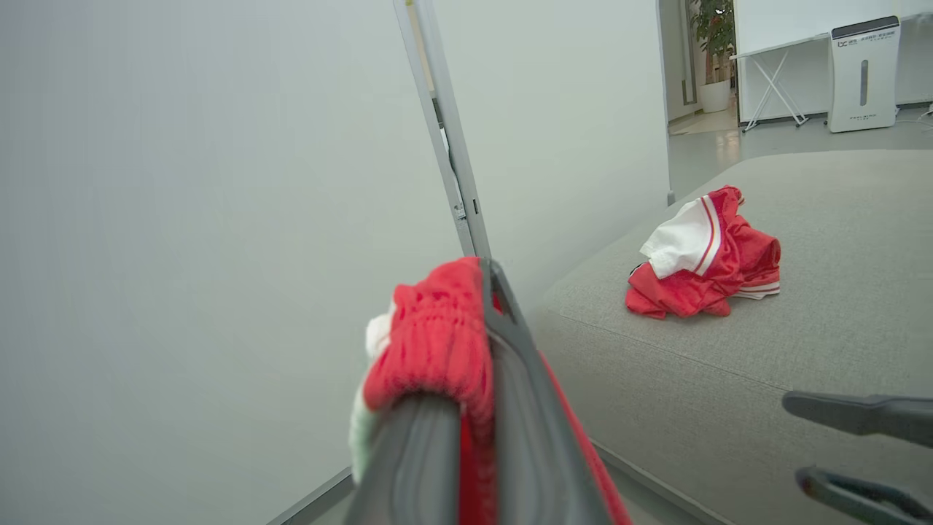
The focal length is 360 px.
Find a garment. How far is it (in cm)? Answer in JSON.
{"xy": [714, 257], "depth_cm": 45.5}
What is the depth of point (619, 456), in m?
0.56
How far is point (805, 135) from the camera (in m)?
2.52
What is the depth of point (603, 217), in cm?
117.0
